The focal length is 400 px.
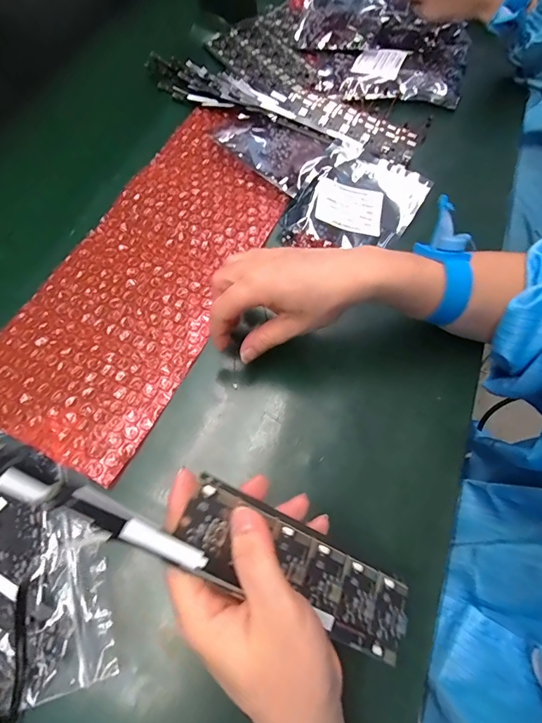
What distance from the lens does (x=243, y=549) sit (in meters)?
0.164

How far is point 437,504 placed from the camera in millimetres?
251

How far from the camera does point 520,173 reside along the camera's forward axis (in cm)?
65.0

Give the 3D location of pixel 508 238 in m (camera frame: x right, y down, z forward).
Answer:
(0.385, -0.200, 0.642)

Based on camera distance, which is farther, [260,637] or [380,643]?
[380,643]

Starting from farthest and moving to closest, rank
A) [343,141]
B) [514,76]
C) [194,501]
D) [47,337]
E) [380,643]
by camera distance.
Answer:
[514,76] > [343,141] > [47,337] > [380,643] > [194,501]

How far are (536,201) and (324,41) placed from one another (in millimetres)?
427

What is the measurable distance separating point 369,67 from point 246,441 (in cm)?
42.5

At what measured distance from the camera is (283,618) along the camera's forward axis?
0.498 feet

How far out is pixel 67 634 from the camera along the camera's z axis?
21.1 cm

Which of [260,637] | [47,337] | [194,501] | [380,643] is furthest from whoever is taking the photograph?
[47,337]

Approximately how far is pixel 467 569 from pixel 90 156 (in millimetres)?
920

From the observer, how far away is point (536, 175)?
645 millimetres

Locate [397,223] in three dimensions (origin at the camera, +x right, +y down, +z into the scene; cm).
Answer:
(11.2, -12.3, 35.2)

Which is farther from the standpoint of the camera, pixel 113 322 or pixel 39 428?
pixel 113 322

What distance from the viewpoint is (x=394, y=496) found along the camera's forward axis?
0.254 meters

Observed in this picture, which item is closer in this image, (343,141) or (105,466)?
(105,466)

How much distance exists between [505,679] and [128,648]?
0.683 ft

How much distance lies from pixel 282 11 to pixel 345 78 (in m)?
0.164

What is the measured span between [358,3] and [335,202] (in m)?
0.310

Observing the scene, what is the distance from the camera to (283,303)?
0.767ft

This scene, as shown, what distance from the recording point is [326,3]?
1.599 feet

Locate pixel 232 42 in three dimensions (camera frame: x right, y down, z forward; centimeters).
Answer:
(-4.5, -37.7, 46.7)
